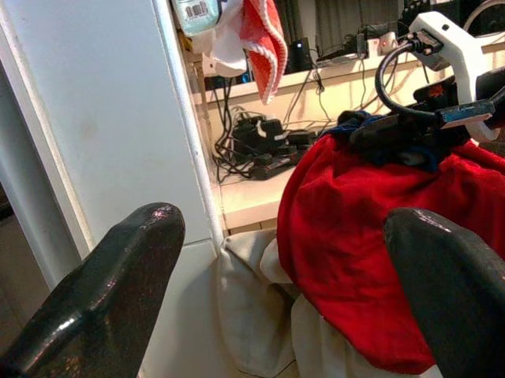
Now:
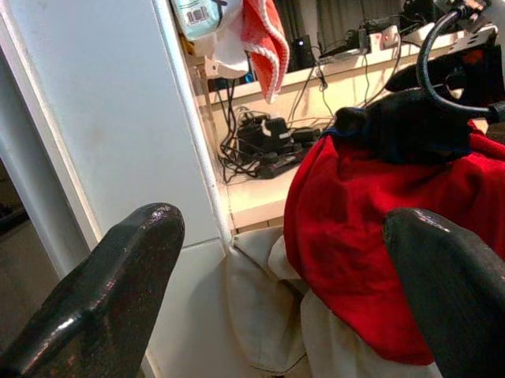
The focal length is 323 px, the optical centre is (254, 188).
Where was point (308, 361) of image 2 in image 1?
[296, 367]
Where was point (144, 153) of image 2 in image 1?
[136, 149]
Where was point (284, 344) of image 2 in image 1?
[273, 349]
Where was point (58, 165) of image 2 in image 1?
[46, 159]
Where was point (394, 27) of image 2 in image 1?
[392, 33]
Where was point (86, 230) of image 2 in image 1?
[73, 227]
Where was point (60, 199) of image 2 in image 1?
[47, 194]
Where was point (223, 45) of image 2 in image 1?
[222, 42]
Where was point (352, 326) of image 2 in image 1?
[343, 333]
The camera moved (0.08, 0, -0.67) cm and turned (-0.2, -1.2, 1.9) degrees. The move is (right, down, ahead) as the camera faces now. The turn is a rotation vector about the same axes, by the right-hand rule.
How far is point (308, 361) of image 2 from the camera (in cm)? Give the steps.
In image 1: (296, 367)
Lens distortion: small
Corrected for the turn = (296, 367) rotated by (0.2, 1.2, -1.9) degrees = (309, 364)
Disparity in y = 364 − 361 = 3 px, too small to triangulate
Depth by eye ≈ 34.6 cm
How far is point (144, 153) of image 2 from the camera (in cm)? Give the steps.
In image 1: (136, 149)
Lens distortion: small
Corrected for the turn = (136, 149) rotated by (0.2, 1.2, -1.9) degrees = (142, 152)
Disparity in x = 142 − 144 = -2 px, too small to triangulate
Depth by eye ≈ 34.3 cm
